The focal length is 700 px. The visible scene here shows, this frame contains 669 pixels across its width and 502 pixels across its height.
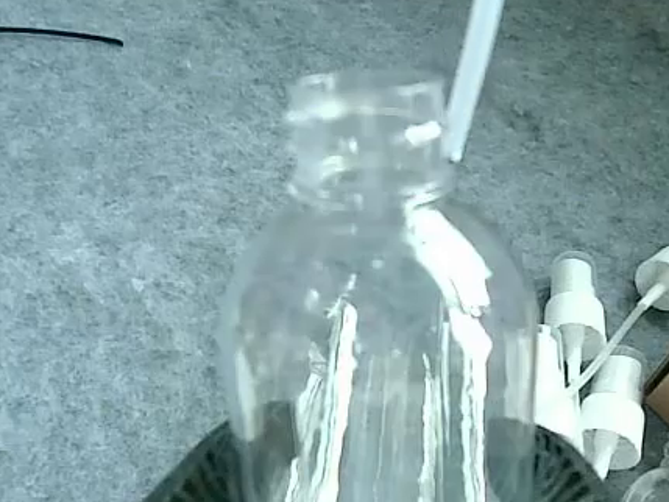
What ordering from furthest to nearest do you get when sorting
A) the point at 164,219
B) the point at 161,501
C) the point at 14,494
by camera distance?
the point at 164,219 → the point at 14,494 → the point at 161,501

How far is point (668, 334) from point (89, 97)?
0.889 feet

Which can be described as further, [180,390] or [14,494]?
[180,390]

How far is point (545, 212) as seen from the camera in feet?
1.006

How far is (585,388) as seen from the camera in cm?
24.1

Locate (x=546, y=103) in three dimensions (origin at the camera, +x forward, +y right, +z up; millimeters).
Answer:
(355, 108, 76)

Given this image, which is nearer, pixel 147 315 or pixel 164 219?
pixel 147 315

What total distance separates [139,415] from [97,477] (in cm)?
2.3

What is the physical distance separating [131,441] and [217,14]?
0.239 metres

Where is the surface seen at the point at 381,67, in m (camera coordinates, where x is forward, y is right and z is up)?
(0.364, 0.024, 0.093)

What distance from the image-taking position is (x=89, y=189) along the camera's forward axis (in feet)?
0.984

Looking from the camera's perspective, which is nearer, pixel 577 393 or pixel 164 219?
pixel 577 393

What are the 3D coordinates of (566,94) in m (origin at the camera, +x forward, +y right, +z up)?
(0.361, 0.121, 0.082)

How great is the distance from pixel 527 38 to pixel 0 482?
328mm

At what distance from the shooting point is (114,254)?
0.915 ft

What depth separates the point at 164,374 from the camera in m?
0.247

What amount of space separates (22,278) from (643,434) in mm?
230

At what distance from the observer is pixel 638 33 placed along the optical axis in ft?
1.321

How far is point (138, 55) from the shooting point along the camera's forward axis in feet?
1.176

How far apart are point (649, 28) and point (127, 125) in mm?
297

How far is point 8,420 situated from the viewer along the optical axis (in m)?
0.235

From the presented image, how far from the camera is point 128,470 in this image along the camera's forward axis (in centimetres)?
22.6

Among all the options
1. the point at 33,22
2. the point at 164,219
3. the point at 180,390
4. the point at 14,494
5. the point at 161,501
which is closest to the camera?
the point at 161,501
